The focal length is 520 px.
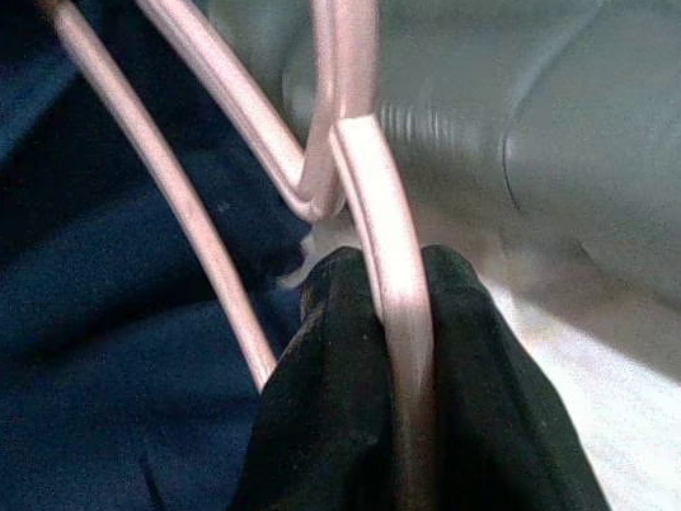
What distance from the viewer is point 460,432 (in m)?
0.061

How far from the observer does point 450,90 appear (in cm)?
60.2

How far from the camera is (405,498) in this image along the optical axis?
6.7 cm

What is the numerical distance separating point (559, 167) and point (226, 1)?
695 millimetres

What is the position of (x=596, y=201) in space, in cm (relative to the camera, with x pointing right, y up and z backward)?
(22.6, 4.8, -44.6)

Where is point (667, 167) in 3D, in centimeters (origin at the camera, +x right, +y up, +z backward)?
(26.4, 7.1, -40.4)

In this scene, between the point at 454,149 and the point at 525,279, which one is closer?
the point at 454,149

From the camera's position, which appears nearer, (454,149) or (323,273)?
(323,273)

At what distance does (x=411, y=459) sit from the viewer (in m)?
0.068

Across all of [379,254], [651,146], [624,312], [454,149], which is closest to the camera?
[379,254]

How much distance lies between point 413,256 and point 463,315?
0.011 metres

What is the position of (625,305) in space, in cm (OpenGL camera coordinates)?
(42.0, -7.4, -74.7)

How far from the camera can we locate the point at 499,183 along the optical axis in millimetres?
531

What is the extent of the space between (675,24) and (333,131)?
542 millimetres

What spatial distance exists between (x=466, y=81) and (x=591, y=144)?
0.622 ft

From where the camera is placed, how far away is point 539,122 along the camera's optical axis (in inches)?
19.69

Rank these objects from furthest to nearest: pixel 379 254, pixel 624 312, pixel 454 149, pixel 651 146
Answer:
pixel 624 312
pixel 454 149
pixel 651 146
pixel 379 254

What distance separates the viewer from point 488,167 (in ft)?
1.761

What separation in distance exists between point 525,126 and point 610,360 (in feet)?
1.332

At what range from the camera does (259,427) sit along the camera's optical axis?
6.4 centimetres

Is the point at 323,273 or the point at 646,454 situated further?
the point at 646,454

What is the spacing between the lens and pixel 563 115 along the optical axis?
0.485m

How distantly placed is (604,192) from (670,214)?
55 millimetres
